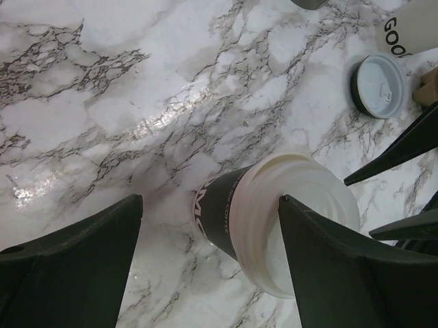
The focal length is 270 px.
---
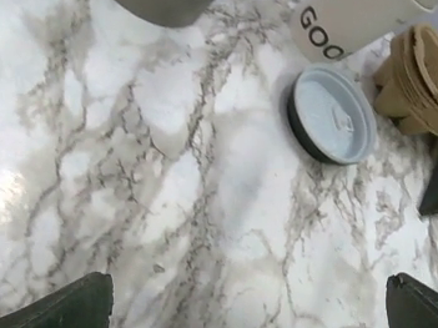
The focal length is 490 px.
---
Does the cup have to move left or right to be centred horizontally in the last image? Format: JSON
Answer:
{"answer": "left"}
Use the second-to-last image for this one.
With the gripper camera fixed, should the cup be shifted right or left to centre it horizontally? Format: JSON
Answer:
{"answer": "left"}
